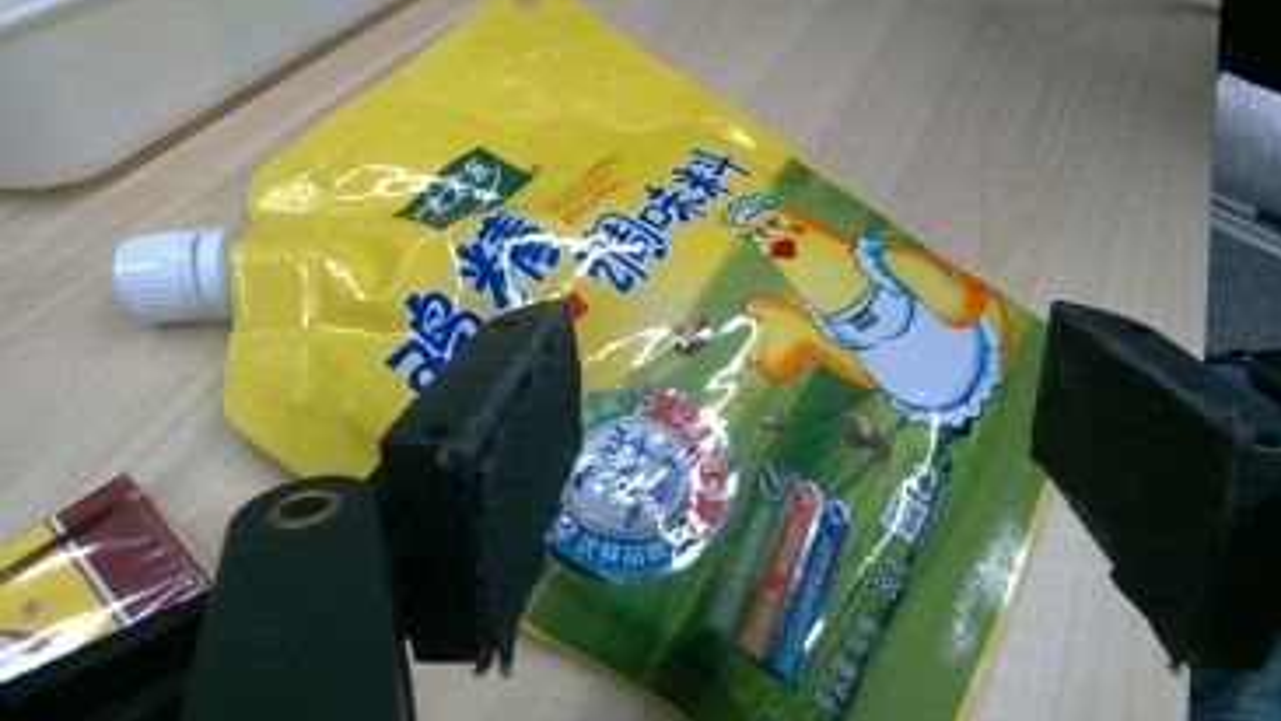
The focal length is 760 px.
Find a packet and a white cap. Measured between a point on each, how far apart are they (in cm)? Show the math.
Packet: at (789, 530), depth: about 15.0 cm
White cap: at (173, 264), depth: about 16.4 cm
Difference in the image plane: about 14.3 cm
Depth difference = 16.4 - 15.0 = 1.4 cm
Total distance = sqrt(difference in the image plane^2 + depth difference^2) = sqrt(14.3^2 + 1.4^2) = 14.4 cm
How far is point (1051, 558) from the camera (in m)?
0.179
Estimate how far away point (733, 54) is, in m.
0.274
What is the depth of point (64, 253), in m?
0.179
